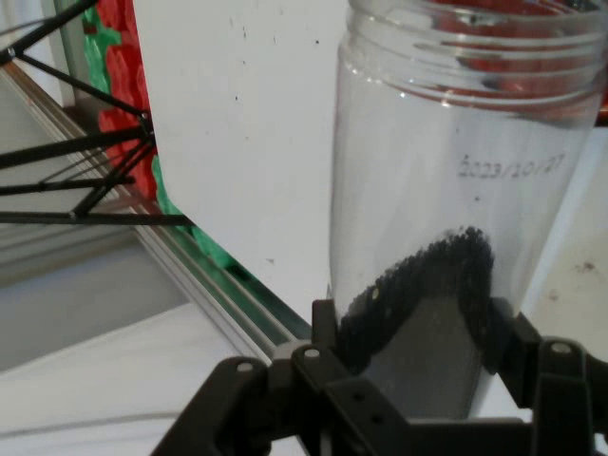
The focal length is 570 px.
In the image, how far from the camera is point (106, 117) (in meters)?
1.191

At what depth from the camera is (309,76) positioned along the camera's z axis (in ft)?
1.396

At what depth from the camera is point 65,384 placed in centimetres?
79.2

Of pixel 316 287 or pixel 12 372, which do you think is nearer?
pixel 316 287

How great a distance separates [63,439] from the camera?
0.711 m

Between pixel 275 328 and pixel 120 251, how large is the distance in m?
0.458

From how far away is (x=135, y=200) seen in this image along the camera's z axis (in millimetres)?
1115

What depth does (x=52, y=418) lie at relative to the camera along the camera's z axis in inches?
29.17

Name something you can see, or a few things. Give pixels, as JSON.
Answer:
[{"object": "jar", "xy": [455, 218]}]

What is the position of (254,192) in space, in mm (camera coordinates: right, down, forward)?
(-49, -35, 566)

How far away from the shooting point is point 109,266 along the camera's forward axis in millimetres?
1046

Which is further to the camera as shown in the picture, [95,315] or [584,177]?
[95,315]

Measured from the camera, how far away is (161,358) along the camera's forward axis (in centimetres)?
83.0

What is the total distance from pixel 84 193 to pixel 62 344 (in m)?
0.458

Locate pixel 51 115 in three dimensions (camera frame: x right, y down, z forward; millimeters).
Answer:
(-736, -328, 1691)

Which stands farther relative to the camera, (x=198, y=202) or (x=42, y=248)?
(x=42, y=248)

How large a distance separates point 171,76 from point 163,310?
412mm

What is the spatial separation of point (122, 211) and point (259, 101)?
0.684 meters
